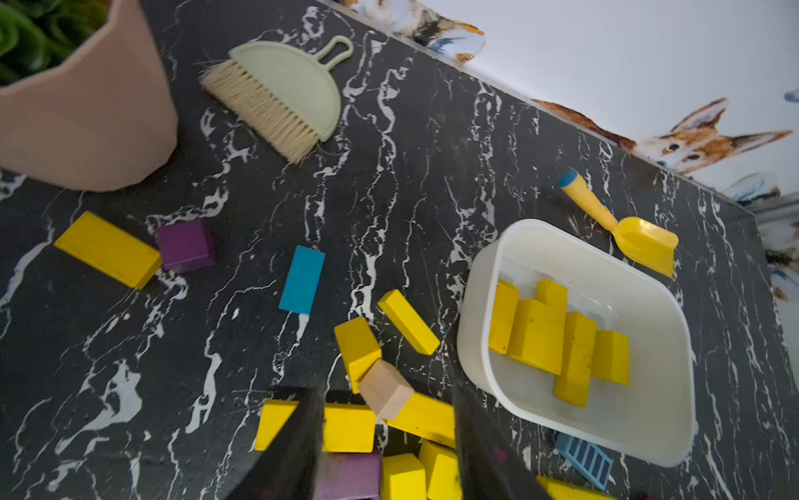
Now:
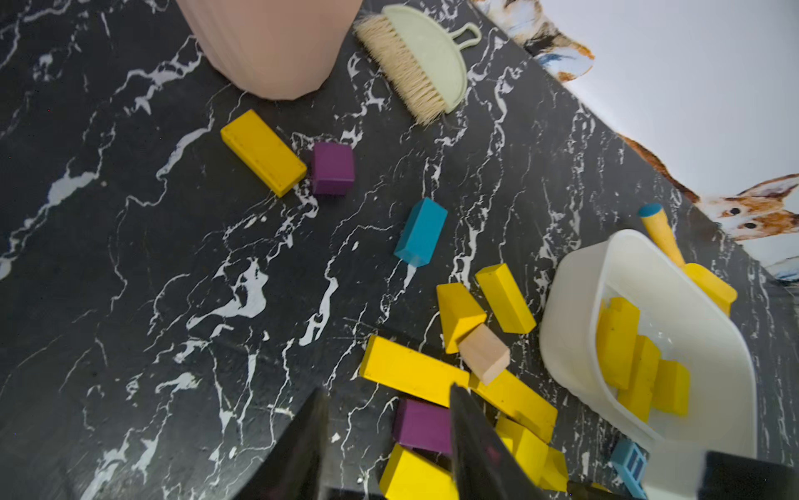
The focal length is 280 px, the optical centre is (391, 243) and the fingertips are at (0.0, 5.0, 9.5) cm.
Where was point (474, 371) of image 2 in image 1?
[372, 411]
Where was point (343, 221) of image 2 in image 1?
[218, 292]
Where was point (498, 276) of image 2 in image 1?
[390, 305]
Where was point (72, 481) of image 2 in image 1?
out of view
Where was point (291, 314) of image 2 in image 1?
[172, 404]
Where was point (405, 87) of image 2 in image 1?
[266, 130]
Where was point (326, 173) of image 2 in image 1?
[172, 257]
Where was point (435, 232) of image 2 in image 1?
[313, 279]
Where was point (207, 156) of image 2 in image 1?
[51, 270]
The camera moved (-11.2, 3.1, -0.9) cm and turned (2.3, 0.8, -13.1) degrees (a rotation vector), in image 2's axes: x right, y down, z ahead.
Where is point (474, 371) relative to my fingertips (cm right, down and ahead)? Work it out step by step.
Same point in image 1: (372, 411)
Lens distortion: small
With the camera's turn undone = (372, 411) rotated by (-2.3, -0.8, 13.1) degrees = (328, 417)
Disparity in x = 328 - 474 = -146 px
Pixels from centre = 328 - 391 = -63 px
Depth = (focal length × move right - pixels from centre × move ahead) / disparity = (280 × (-11.2) - (-63) × (-0.9)) / (-146) = (-3136 - 56.7) / (-146) = -3192.7 / (-146) = 21.9 cm
Right of the camera ≈ 6.6 cm
Down from the camera ≈ 9.4 cm
From the fingertips = (right, down, depth) - fingertips = (6.6, 9.4, 21.9) - (0.0, 5.0, 9.5) = (6.6, 4.4, 12.4) cm
Between the fingers? no
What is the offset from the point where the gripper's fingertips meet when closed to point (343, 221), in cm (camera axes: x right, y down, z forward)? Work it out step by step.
Same point in image 1: (218, 292)
Lens distortion: small
With the camera's turn undone = (218, 292) rotated by (-2.3, -0.8, 13.1) degrees = (204, 262)
Disparity in x = 204 - 343 = -139 px
Pixels from centre = 204 - 391 = -187 px
Depth = (focal length × move right - pixels from centre × move ahead) / disparity = (280 × (-11.2) - (-187) × (-0.9)) / (-139) = (-3136 - 168.3) / (-139) = -3304.3 / (-139) = 23.8 cm
Right of the camera = (x - centre x) × depth / focal length = (343 - 391) × 23.8 / 280 = -4.1 cm
Down from the camera = (y - centre y) × depth / focal length = (221 - 243) × 23.8 / 280 = -1.9 cm
From the fingertips = (right, down, depth) - fingertips = (-4.1, -1.9, 23.8) - (0.0, 5.0, 9.5) = (-4.1, -6.9, 14.3) cm
Between the fingers? no
